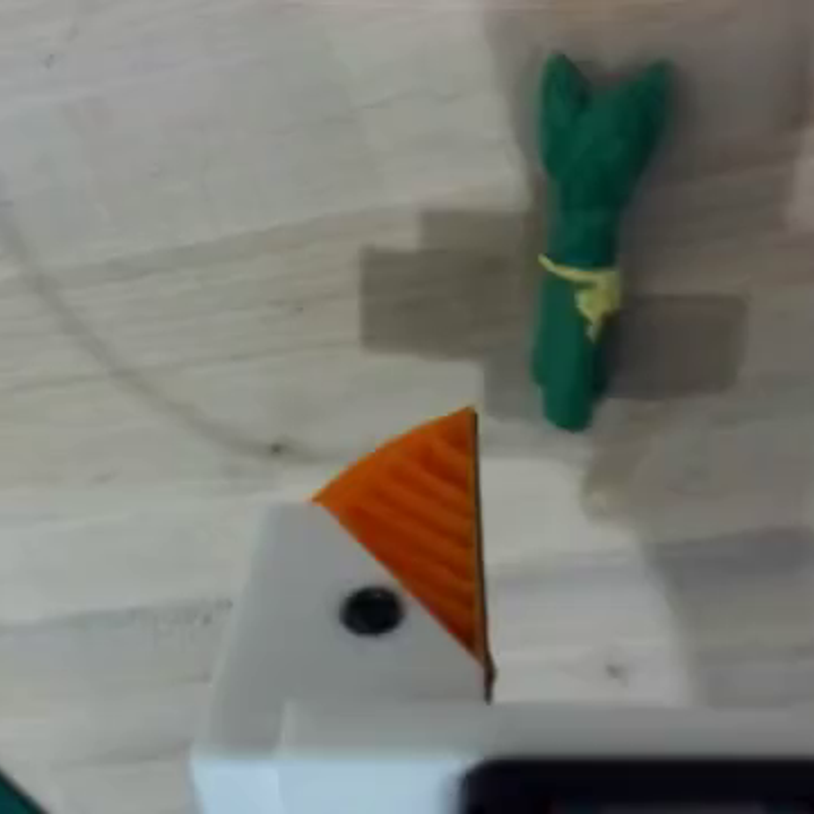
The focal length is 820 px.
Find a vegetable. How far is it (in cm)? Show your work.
Position in the image: (584, 238)
Edges: (598, 402), (606, 85)
Span in the image = √((606 − 598)² + (402 − 85)²) = 317 px
Real span ≈ 9.2 cm
Depth = focal length × real span / span in the image = 820 × 9.2 / 317 = 23.8 cm
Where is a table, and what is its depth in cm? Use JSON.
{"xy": [100, 270], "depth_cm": 26.1}
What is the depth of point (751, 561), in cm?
30.2
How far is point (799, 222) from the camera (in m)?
0.238
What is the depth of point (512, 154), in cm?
23.4
